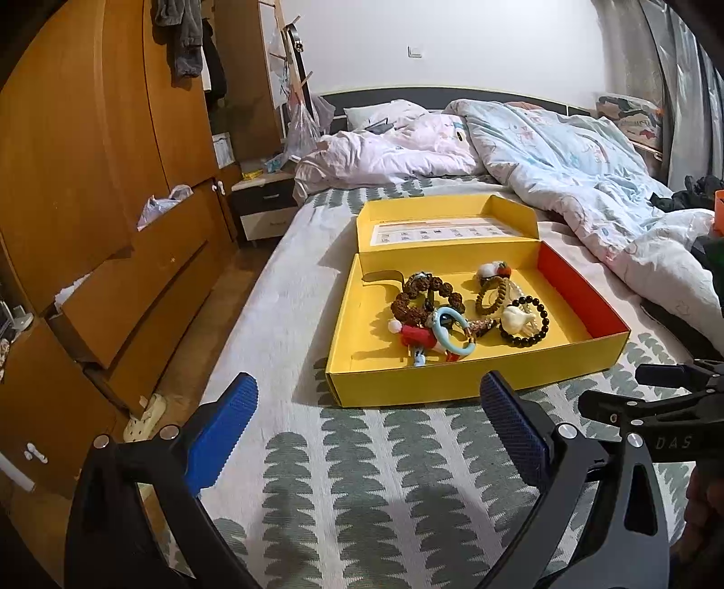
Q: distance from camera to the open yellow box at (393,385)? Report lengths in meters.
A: 0.247
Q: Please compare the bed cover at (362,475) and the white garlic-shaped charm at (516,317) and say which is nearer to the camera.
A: bed cover
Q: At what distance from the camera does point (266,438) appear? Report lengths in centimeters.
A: 25.0
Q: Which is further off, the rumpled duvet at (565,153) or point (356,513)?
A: rumpled duvet at (565,153)
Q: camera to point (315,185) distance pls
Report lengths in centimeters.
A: 100.3
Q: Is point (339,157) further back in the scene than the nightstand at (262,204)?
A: nope
